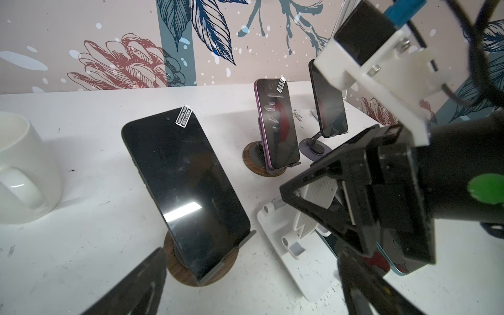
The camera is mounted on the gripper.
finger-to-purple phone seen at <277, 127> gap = 0.24 m
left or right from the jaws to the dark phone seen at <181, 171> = left
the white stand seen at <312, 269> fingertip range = 0.17 m
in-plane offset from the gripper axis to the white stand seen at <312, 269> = 0.08 m to the right, 0.13 m down
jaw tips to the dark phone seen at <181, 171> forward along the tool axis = 0.09 m
